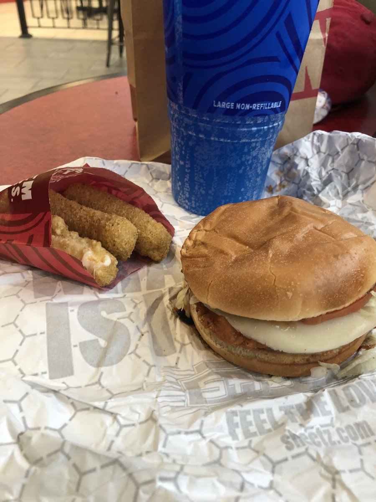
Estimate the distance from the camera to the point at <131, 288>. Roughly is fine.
336 millimetres

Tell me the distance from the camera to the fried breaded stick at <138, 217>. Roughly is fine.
357 millimetres

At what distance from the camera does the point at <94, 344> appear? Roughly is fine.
296 millimetres

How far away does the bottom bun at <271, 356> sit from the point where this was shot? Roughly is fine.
283 millimetres

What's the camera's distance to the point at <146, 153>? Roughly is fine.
461 millimetres

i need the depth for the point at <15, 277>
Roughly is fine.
327 millimetres

